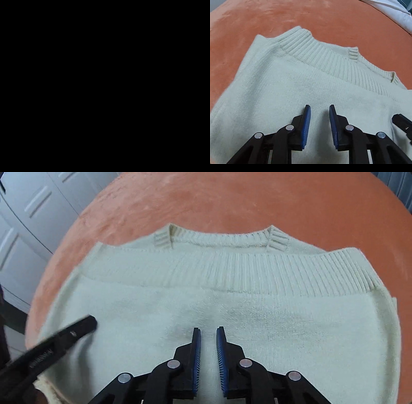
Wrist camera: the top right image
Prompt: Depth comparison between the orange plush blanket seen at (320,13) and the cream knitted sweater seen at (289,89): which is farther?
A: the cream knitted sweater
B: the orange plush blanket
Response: B

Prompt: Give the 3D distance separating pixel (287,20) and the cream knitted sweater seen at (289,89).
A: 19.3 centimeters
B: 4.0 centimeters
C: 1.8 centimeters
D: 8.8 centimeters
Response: A

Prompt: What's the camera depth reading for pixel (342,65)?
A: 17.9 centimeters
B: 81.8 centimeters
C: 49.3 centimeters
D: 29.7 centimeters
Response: A

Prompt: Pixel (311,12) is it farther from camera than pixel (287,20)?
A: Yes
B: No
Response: A

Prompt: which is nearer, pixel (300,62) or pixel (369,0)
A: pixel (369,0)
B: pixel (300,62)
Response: B

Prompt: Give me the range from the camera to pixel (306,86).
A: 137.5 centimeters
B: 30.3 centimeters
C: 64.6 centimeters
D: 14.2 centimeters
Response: D

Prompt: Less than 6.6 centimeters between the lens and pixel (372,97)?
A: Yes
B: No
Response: B

